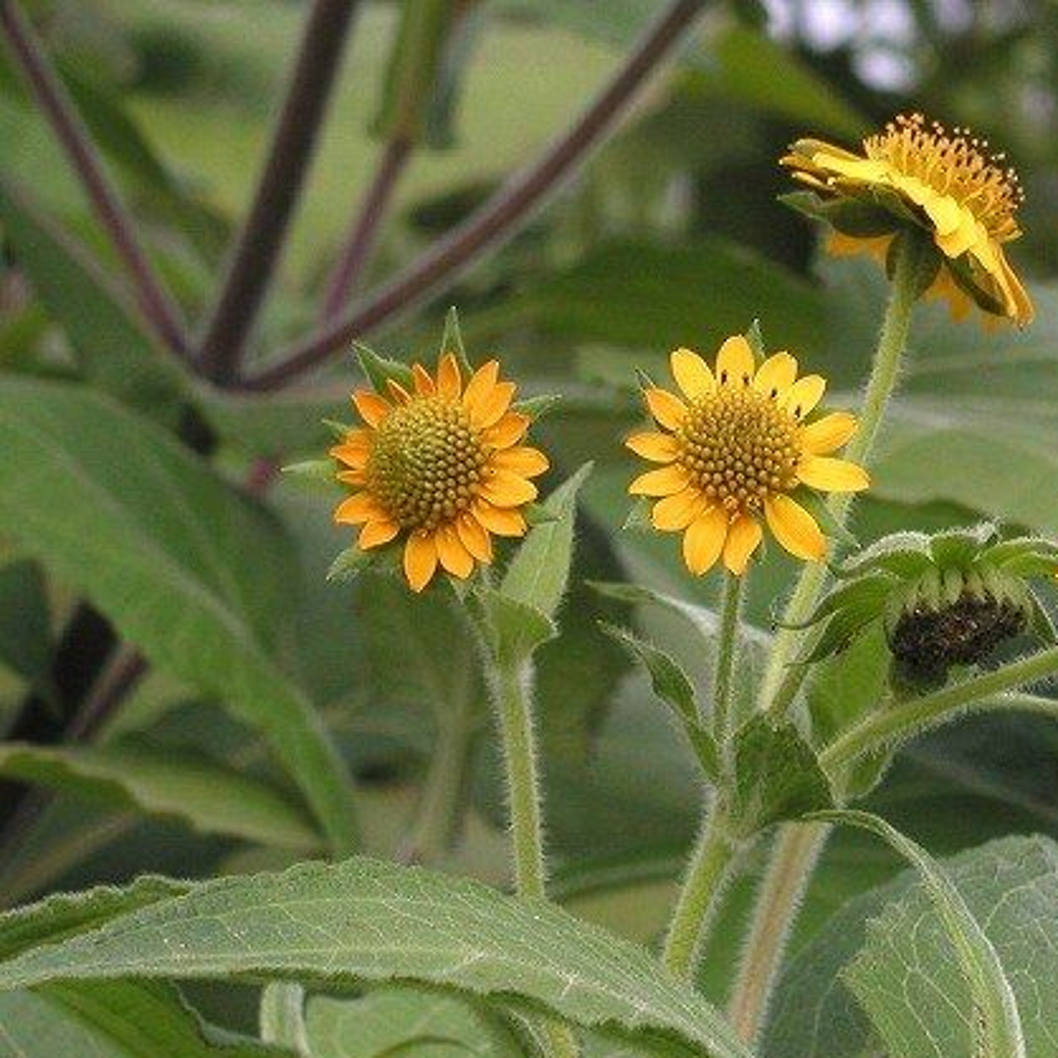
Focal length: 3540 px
**Question:** I wonder if the spot at 44,459 is further away from the camera than the purple-brown stem @ 365,229. (yes/no)
**Answer:** no

**Question:** I wonder if the hairy stem @ 689,899 is further away from the camera than the spot at 201,31. (yes/no)
**Answer:** no

**Question:** I wonder if the spot at 289,143 is further away from the camera than the spot at 760,801. (yes/no)
**Answer:** yes

**Question:** What distance separates the purple-brown stem @ 365,229 from the hairy stem @ 689,899 in inches?
**Answer:** about 13.8 inches

**Question:** Find the real distance, not the image one, between the spot at 44,459 and the spot at 760,801. Report lengths in inches.
**Answer:** about 8.3 inches

